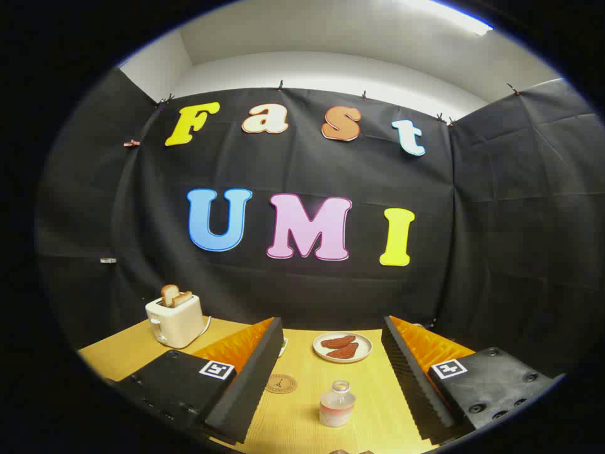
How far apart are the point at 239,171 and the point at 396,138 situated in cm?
78.9

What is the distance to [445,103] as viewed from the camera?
0.925 m

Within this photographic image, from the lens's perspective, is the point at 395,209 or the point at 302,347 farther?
the point at 395,209

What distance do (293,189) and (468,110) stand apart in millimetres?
1499

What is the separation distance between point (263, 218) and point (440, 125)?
118.2 cm

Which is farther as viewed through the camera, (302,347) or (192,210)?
(192,210)

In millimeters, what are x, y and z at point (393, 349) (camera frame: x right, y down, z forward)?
(52, 86, 96)

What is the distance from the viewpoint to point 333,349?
22.06 inches

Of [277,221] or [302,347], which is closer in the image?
[302,347]

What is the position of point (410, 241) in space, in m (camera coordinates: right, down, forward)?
(0.489, 0.072, 0.846)

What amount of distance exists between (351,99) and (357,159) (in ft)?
1.482

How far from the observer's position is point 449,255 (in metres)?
0.840

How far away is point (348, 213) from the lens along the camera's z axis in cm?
85.7

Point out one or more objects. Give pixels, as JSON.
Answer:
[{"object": "wooden bench", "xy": [117, 357]}]

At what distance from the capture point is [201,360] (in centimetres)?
7.1

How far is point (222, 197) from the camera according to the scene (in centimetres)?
86.3

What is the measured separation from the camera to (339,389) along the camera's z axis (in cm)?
24.6

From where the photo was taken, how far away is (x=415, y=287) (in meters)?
0.830
